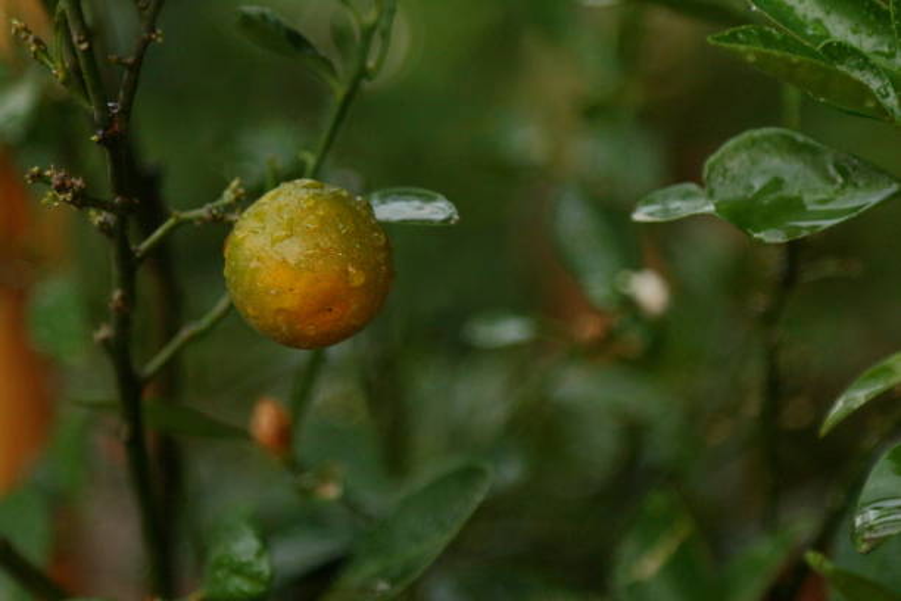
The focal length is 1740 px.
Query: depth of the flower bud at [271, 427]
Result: 49.7 centimetres.
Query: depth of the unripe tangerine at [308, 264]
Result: 37.2 centimetres.
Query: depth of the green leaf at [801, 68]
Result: 36.0 centimetres.
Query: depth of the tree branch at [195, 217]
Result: 38.5 centimetres.
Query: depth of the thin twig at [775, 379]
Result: 50.9 centimetres.
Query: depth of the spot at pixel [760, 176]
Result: 38.9 centimetres.
